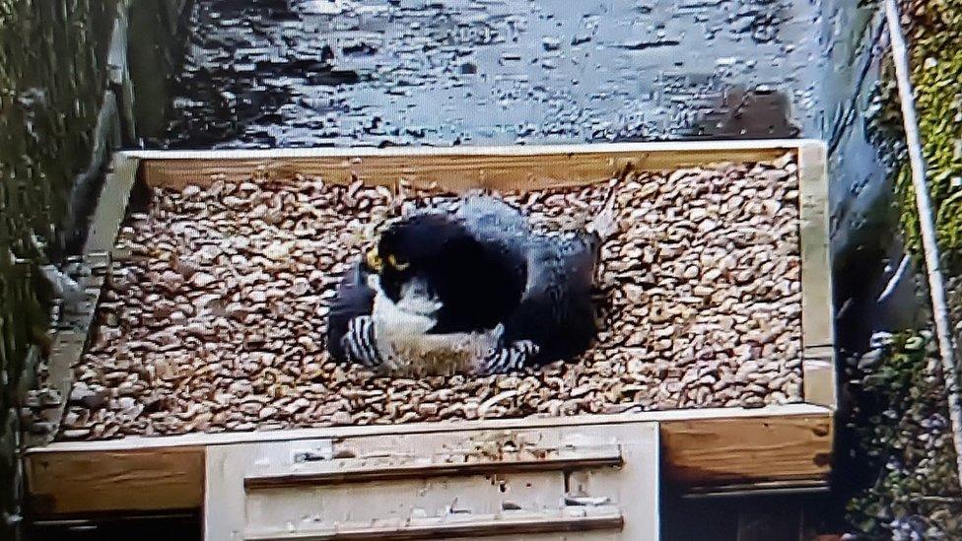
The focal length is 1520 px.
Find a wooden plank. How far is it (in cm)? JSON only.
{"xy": [684, 457], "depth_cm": 151.1}
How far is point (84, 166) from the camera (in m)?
1.51
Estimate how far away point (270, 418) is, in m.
1.49
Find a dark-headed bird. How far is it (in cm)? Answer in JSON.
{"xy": [469, 292], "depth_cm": 150.7}
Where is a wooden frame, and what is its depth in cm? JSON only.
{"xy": [682, 436], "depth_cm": 150.9}
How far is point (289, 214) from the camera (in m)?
1.51
